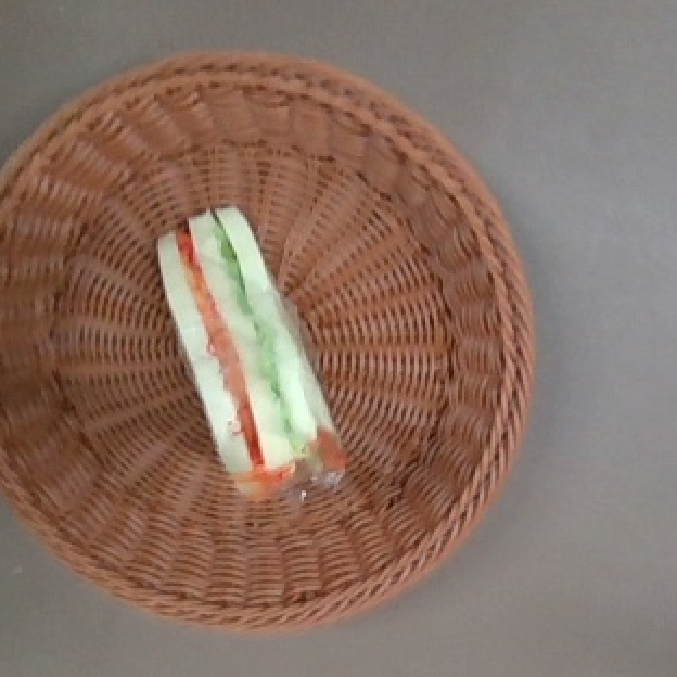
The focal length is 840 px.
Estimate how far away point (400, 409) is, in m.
0.469
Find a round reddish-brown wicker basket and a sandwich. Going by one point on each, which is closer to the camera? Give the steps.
Round reddish-brown wicker basket: at (70, 265), depth ≈ 45.2 cm
Sandwich: at (246, 376), depth ≈ 37.2 cm
Comparison: 37.2 < 45.2
Closer to the camera: sandwich
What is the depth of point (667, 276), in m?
0.463
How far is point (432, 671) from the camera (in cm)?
52.2
